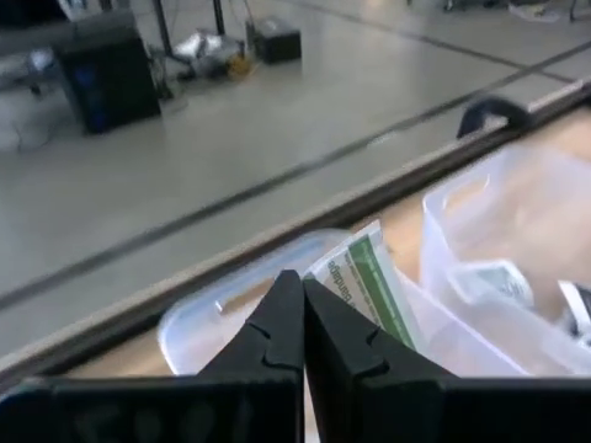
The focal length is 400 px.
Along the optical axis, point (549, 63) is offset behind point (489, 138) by 234.1 centimetres.
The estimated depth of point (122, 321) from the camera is 29.8 centimetres.
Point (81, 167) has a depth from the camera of 211.9 centimetres.
